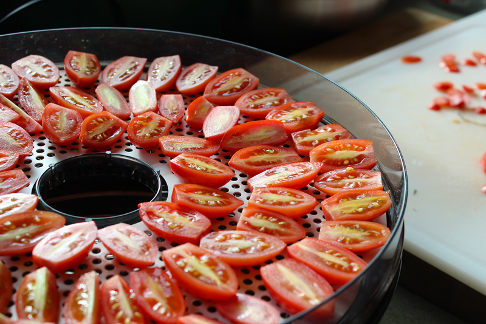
Of the red tomato at (287, 175) and pixel (105, 74), is the latter farther from the camera? Format: JSON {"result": true}
Estimate the distance from the camera to the tomato half at (201, 272). (in centimetres) Format: JSON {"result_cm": 34.4}
Depth of the halved cherry tomato at (242, 247) from the viewer, in centimetres? Format: JSON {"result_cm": 36.1}
Not the pixel distance, the real one: how far is the tomato half at (201, 272) from the red tomato at (287, 175), in centimetres? Format: JSON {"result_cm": 9.4}
What is the distance between the camera and pixel (214, 197), in centimetres? Format: JSON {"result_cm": 39.3}
Work out how far pixel (352, 235) is from the camera's viewpoint. (in centimetres) Format: JSON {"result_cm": 37.9}
At what distance from the camera does pixel (125, 232) appear, in centimetres? Format: JSON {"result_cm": 36.3}
